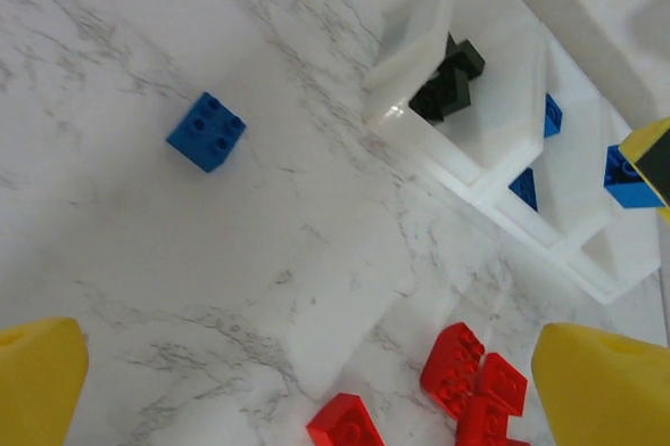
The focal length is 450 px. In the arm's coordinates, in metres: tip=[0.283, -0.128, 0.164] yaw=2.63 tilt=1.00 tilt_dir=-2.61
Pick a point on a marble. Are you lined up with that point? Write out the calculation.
Marble: pixel (284, 280)
Where the gripper would land if lowered straight down: (115, 339)
Gap right in the image ≈ 0.096 m
Gap up in the image ≈ 0.037 m
Image right, in the arm's axes = (cos(yaw), sin(yaw)) = (cos(2.63), sin(2.63)) = (-0.872, 0.490)
Image up, in the arm's axes = (-sin(yaw), cos(yaw)) = (-0.490, -0.872)
Move = gap right × image right + gap up × image up = 0.096 × (-0.872, 0.490) + 0.037 × (-0.490, -0.872) = (-0.102, 0.015) m
Goal = tip + move = (0.283, -0.128) + (-0.102, 0.015) = (0.181, -0.113) m
Distance to move = √((-0.102)² + 0.015²) = 0.103 m
Lined up (within 0.02 m)? 0.103 ≥ 0.02, so no
